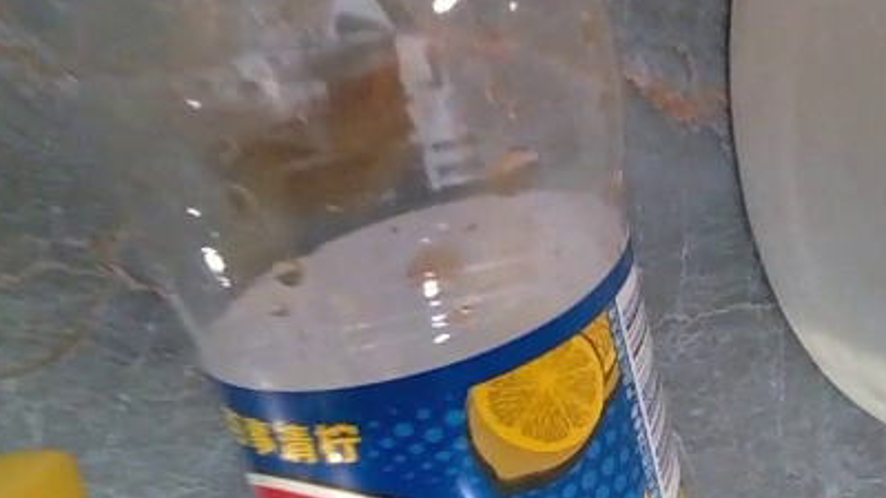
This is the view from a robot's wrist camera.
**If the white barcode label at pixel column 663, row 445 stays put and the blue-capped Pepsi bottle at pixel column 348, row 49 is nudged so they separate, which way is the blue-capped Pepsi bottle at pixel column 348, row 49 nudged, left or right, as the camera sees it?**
left

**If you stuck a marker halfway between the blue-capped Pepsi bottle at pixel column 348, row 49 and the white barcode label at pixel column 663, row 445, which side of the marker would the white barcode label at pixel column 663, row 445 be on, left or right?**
right

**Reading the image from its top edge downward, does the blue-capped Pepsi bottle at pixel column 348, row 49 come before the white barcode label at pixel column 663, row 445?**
yes

